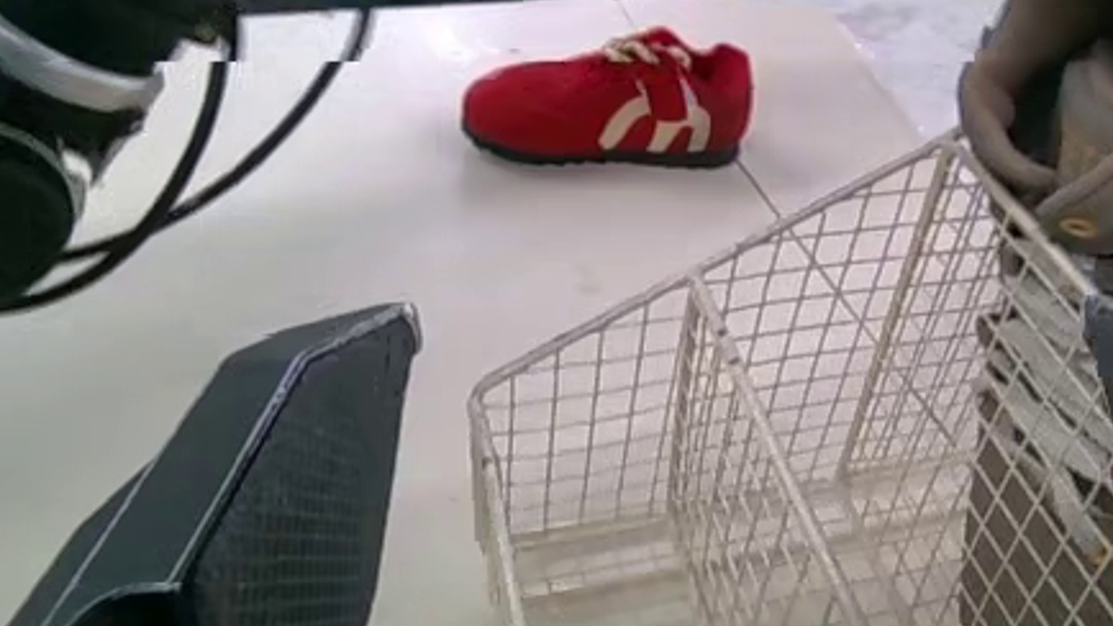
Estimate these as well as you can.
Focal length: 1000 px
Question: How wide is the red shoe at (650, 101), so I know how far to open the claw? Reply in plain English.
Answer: It measures about 64 mm.

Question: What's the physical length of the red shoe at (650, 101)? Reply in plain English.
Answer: About 159 mm, I think.

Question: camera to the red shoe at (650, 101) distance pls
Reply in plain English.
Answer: Its depth is about 551 mm.

